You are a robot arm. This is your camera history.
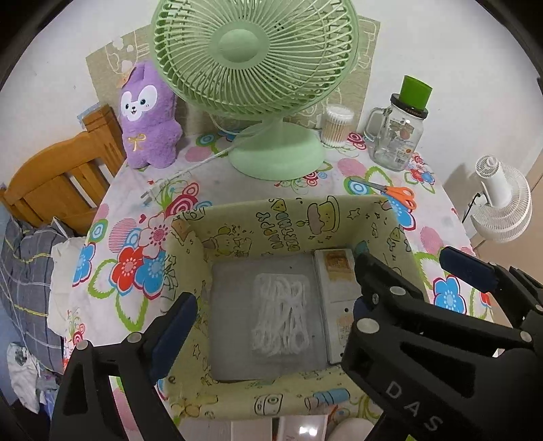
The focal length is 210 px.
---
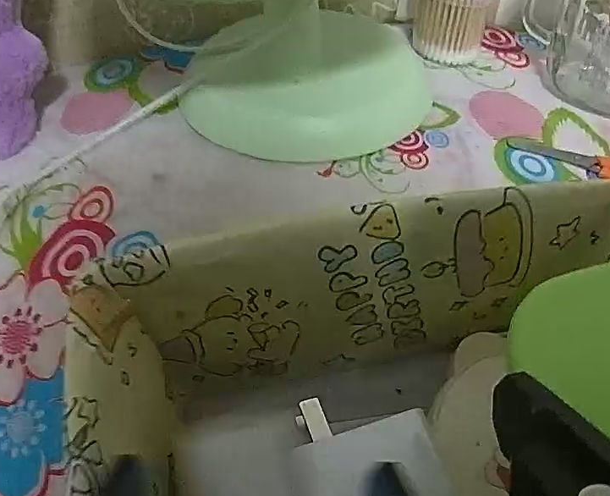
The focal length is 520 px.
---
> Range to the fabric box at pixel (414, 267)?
Roughly 167 millimetres from the viewpoint.
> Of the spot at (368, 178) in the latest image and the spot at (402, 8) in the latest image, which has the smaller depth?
It's the spot at (368, 178) in the latest image.
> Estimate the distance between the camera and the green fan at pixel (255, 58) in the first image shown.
Depth: 133 millimetres.
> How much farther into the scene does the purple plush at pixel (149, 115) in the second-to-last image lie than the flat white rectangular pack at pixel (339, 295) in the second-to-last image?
That's about 70 millimetres.
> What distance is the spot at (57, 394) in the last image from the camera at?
The spot at (57, 394) in the last image sits about 217 millimetres away.
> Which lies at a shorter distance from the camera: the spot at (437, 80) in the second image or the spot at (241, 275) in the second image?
The spot at (241, 275) in the second image.
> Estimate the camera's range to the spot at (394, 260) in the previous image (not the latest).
Estimated at 160 millimetres.
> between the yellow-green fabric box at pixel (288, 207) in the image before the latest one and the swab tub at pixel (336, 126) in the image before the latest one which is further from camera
That would be the swab tub.
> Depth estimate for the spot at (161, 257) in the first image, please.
The depth is 249 millimetres.
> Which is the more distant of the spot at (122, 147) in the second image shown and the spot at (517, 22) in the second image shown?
The spot at (517, 22) in the second image shown is the more distant one.
